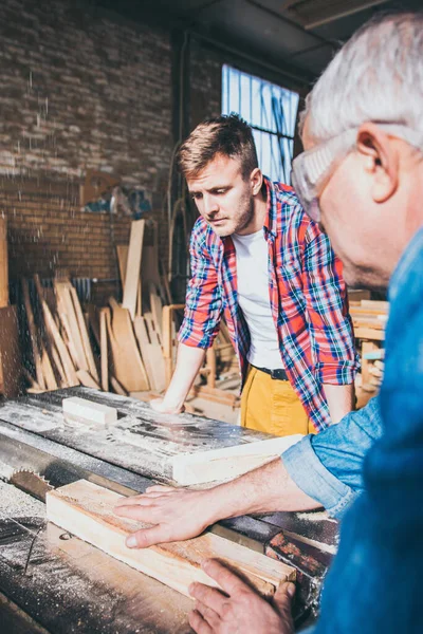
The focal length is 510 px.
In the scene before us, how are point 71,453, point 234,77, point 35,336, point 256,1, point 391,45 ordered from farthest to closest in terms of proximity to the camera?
point 234,77, point 256,1, point 35,336, point 71,453, point 391,45

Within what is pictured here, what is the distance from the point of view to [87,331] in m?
6.46

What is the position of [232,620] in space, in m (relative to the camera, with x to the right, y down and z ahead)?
(0.04, 0.58, 0.98)

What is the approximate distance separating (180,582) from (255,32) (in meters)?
8.91

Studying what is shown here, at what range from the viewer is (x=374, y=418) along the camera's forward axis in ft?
4.20

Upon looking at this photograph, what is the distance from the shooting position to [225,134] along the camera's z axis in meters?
2.27

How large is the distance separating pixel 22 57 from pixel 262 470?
6.58 meters

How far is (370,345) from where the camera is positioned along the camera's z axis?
4965 millimetres

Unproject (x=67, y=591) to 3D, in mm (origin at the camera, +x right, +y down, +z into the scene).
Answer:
(-320, 608, 1135)

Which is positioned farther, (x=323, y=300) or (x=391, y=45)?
(x=323, y=300)

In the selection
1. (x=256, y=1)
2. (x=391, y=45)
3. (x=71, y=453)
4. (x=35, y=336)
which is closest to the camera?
(x=391, y=45)

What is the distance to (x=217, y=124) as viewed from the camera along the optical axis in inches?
91.8

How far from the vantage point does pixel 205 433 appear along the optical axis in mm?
2070

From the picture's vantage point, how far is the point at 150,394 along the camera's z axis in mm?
6051

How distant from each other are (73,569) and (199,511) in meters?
0.33

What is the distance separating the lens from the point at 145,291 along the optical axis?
732 centimetres

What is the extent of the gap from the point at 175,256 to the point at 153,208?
79cm

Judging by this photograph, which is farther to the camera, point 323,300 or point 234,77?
point 234,77

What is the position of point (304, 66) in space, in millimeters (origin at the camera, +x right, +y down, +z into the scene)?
(1774, -4816, 9828)

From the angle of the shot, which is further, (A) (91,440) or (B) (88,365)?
(B) (88,365)

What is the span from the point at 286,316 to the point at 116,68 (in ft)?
20.3

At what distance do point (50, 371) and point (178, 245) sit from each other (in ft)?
9.93

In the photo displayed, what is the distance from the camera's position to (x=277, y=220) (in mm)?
2369
